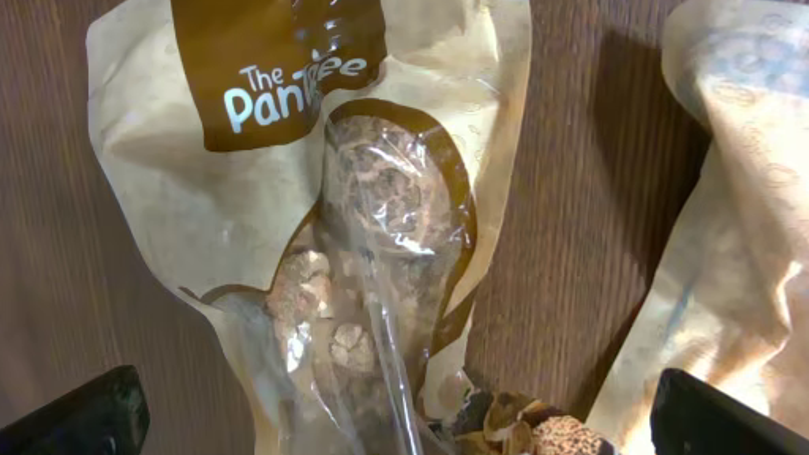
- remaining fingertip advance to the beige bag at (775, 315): 33 mm.
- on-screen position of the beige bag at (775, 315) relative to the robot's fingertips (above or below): Above.
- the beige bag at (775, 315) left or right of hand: Right.
